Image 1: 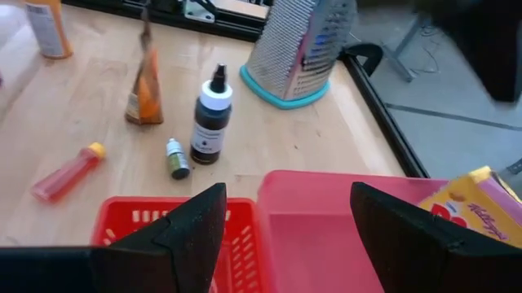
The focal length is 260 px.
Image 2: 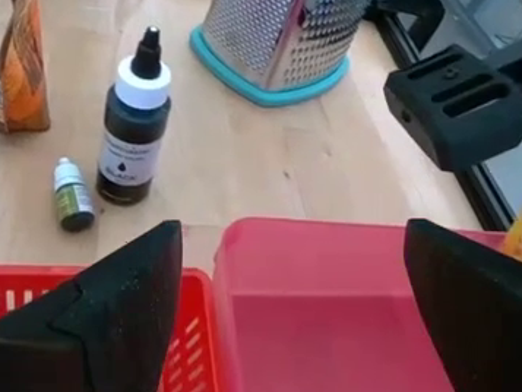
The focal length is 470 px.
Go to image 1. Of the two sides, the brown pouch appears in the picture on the left.
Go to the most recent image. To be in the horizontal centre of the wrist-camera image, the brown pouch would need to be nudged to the right.
